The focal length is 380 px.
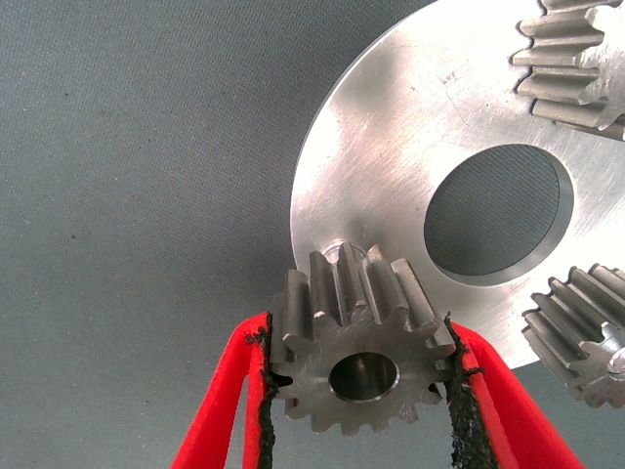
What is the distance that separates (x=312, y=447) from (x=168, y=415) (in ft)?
0.227

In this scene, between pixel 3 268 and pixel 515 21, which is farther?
pixel 3 268

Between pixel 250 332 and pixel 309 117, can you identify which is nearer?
pixel 250 332

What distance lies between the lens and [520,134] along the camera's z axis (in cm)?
11.3

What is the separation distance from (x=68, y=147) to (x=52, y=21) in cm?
3.4

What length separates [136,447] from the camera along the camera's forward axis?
0.579 ft

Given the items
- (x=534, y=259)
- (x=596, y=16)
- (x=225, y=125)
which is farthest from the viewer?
(x=534, y=259)

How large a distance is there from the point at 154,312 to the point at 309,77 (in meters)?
0.101

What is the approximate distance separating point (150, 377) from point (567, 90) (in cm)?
17.3

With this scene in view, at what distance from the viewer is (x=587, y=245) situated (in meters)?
0.132

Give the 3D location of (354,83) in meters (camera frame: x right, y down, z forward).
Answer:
(0.009, -0.042, 0.103)

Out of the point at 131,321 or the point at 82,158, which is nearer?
the point at 82,158

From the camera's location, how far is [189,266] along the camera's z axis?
137mm

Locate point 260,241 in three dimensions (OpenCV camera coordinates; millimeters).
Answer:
(-21, 1, 135)

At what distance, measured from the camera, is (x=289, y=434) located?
179 millimetres

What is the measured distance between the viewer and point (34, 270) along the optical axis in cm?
13.4

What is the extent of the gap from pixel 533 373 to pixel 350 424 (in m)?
0.121

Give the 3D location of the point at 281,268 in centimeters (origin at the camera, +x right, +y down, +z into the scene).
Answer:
(-1.4, 1.0, 14.0)

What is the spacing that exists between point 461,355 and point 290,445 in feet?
0.437

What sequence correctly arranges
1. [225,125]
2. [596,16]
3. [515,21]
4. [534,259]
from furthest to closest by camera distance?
[534,259] → [225,125] → [515,21] → [596,16]

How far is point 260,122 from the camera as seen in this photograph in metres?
0.118

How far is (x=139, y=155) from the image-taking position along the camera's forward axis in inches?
4.71

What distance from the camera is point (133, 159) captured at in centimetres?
12.0
